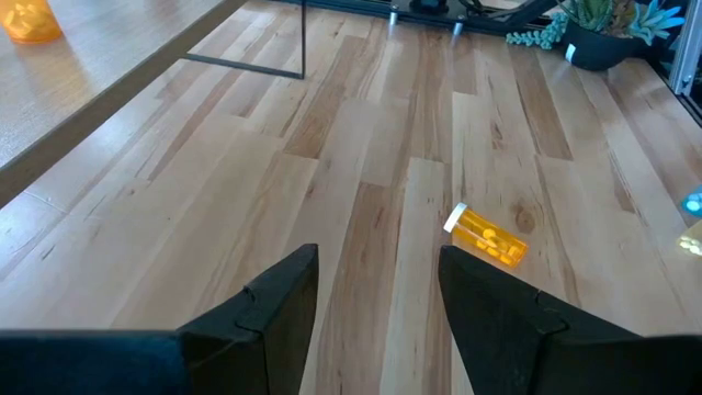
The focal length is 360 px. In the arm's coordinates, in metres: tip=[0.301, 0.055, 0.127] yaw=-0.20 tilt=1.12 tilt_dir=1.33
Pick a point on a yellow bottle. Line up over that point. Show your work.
Yellow bottle: pixel (466, 225)
Where the gripper would land: below the picture
Error right in the picture ≈ 0.093 m
Error up in the picture ≈ 0.128 m
Picture right, in the arm's axes = (cos(yaw), sin(yaw)) = (cos(-0.20), sin(-0.20)) = (0.980, -0.199)
Picture up, in the arm's axes = (-sin(yaw), cos(yaw)) = (0.199, 0.980)
Move = error right × picture right + error up × picture up = 0.093 × (0.980, -0.199) + 0.128 × (0.199, 0.980) = (0.117, 0.107) m
New position = tip + move = (0.301, 0.055) + (0.117, 0.107) = (0.418, 0.162) m
Distance to move = √(0.117² + 0.107²) = 0.159 m
Lined up already (within 0.02 m)? 0.159 ≥ 0.02, so no
